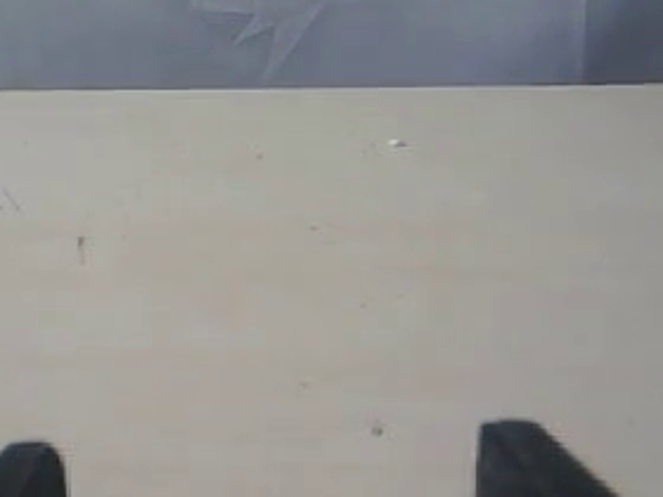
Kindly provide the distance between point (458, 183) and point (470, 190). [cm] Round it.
1 cm

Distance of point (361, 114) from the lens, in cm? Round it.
67 cm

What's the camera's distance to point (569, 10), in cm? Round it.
80 cm

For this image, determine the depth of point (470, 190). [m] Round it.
0.59 m

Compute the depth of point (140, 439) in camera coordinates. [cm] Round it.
42 cm

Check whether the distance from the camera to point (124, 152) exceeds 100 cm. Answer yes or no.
no

